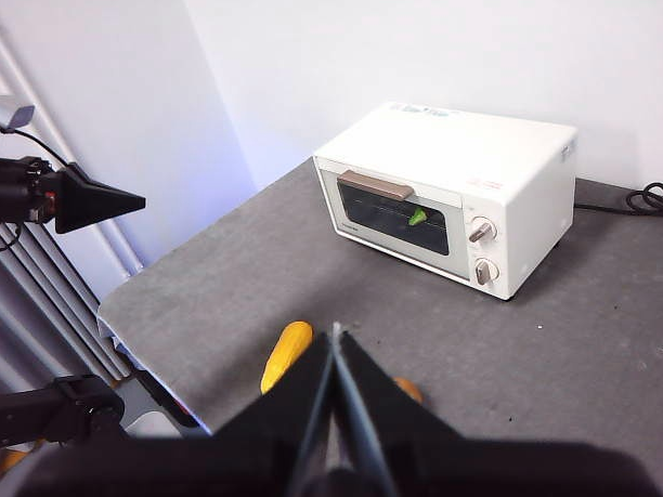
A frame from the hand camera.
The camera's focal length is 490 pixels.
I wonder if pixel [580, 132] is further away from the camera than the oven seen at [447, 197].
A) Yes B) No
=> A) Yes
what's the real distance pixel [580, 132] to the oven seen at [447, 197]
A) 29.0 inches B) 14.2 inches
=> B) 14.2 inches
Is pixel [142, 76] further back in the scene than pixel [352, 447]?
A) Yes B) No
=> A) Yes
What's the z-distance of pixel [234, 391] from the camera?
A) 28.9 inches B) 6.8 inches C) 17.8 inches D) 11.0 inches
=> A) 28.9 inches
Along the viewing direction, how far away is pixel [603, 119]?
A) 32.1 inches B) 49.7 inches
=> A) 32.1 inches
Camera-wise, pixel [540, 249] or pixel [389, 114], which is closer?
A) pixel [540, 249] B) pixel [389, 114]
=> A) pixel [540, 249]
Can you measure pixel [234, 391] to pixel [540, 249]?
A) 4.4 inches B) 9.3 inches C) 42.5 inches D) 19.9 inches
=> D) 19.9 inches
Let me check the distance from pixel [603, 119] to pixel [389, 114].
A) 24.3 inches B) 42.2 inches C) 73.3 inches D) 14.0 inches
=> D) 14.0 inches
